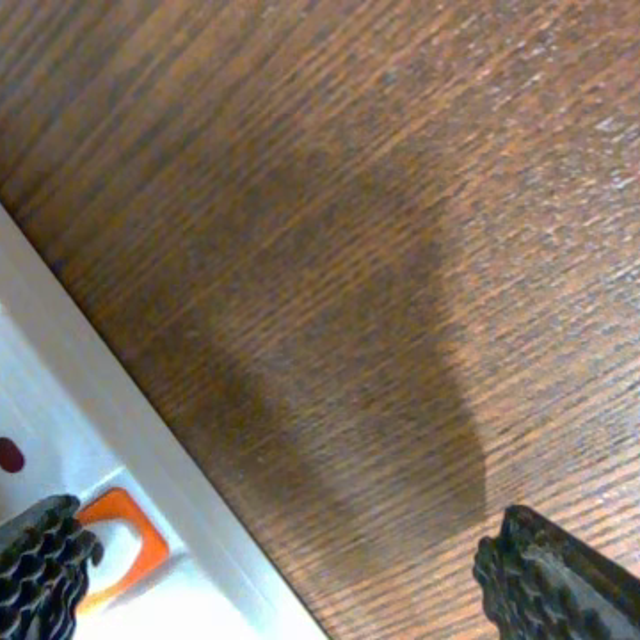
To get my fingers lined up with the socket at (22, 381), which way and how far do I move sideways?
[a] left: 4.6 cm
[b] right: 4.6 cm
[a]
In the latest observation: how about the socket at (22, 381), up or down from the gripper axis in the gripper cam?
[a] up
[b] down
[a]
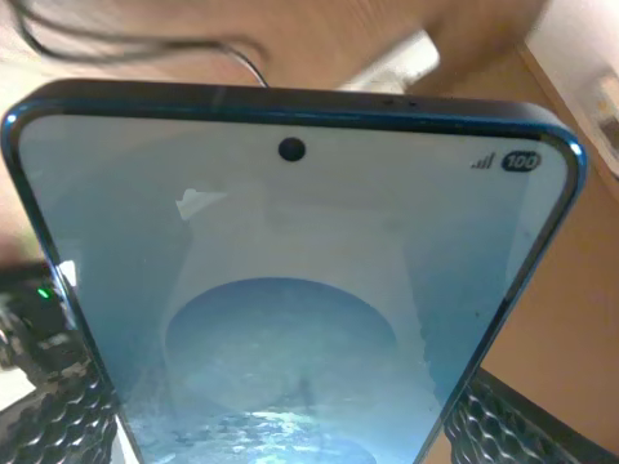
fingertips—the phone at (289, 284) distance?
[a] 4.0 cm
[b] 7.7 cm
[a]
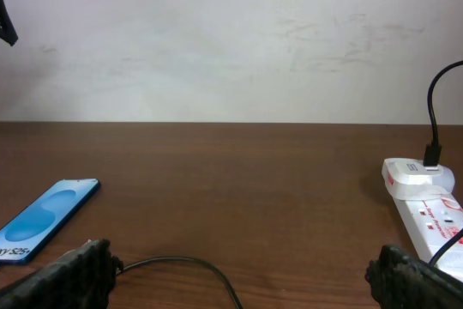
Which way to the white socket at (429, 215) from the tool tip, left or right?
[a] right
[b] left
[a]
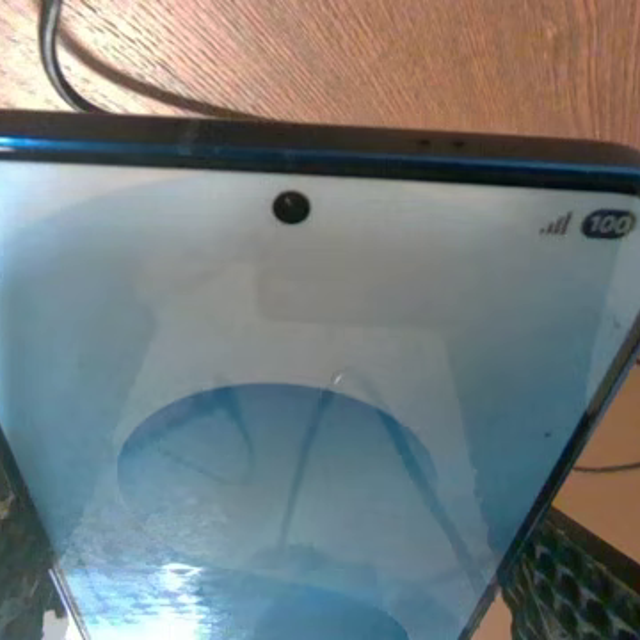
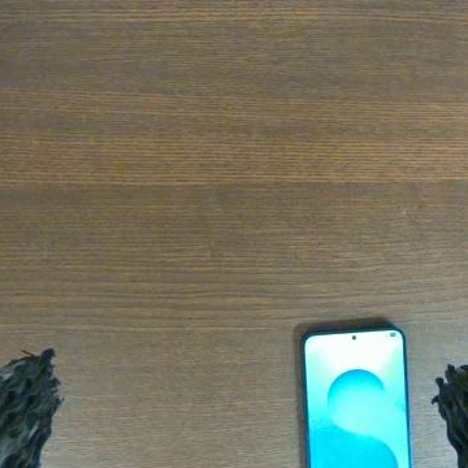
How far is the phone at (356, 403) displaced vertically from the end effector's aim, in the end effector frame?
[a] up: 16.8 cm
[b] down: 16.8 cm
[b]
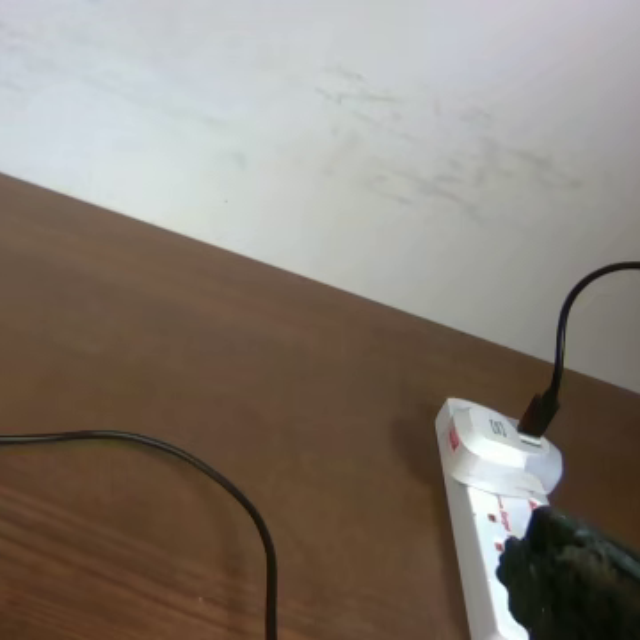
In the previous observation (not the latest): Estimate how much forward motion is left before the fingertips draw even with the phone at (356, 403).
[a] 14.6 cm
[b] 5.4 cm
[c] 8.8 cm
[a]
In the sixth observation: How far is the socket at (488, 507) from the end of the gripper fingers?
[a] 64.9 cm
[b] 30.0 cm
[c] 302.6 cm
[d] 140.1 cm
[b]
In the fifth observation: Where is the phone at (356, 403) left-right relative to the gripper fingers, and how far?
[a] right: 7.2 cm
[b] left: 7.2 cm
[a]
